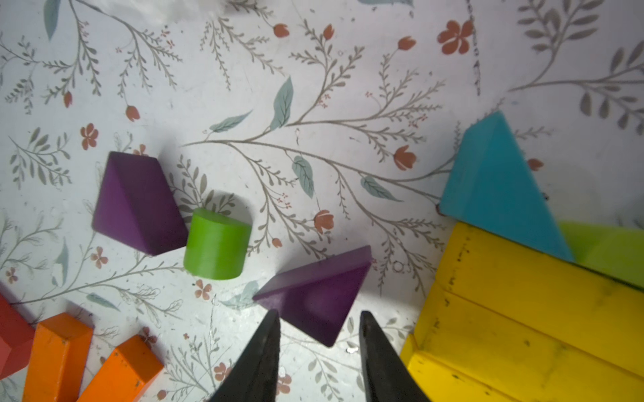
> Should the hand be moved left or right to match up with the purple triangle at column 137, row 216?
Looks like left.
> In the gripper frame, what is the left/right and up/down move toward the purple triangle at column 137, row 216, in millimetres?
The in-plane displacement from the gripper axis to the purple triangle at column 137, row 216 amounts to 96 mm to the left and 27 mm up.
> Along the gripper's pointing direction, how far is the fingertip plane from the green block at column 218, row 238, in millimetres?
Around 37 mm to go.
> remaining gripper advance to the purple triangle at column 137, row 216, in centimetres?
Approximately 3.7 cm.
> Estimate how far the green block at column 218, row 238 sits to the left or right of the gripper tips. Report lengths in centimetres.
5.6 cm to the left to line up with the green block at column 218, row 238.
